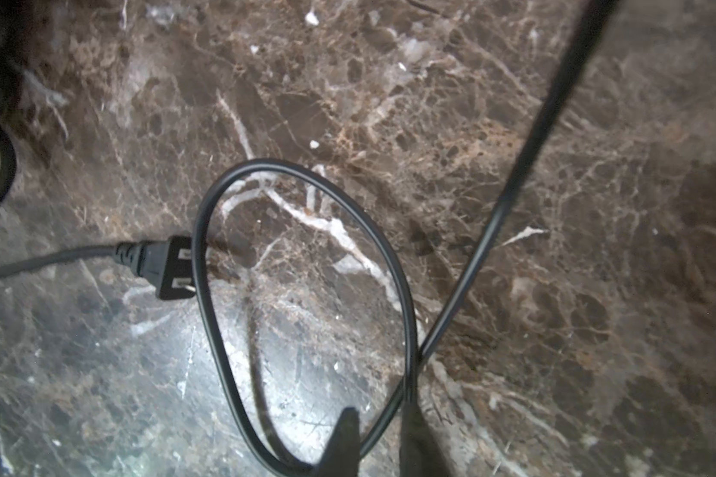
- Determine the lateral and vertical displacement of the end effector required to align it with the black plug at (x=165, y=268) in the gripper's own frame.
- Left 9.4 centimeters; up 2.7 centimeters
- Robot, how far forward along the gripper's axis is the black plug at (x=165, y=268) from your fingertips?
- 4.7 centimeters
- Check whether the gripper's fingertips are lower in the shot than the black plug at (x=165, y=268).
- Yes
